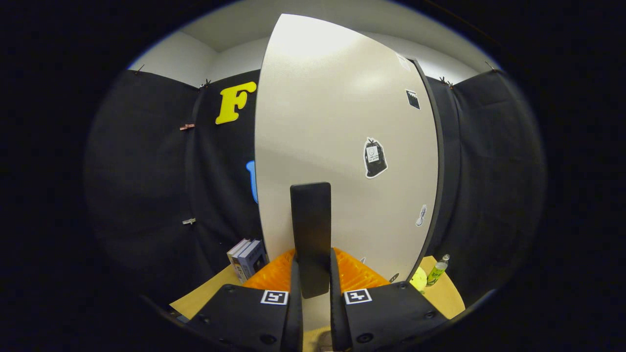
What's the length of the vector from the spot at pixel (246, 148) to the spot at pixel (212, 271) (m)? 1.028 meters
What's the length of the vector from the spot at pixel (315, 217) to the spot at pixel (237, 229) (m)? 0.856 meters
What's the length of the vector from the spot at pixel (215, 185) to the spot at pixel (183, 198) (m)? 0.264 meters
Let me know the depth of the spot at pixel (183, 198). [m] 0.712 meters
Tell me the distance between the camera and the spot at pixel (246, 148). [m] 0.756 meters
Okay, the spot at pixel (206, 220) versus the spot at pixel (315, 217): which one's closer to the camera? The spot at pixel (315, 217)
How far away does the spot at pixel (215, 185) sit from the point where this was shot (m)? 0.767 meters
what depth is the spot at pixel (237, 229) at
[m] 0.798 meters
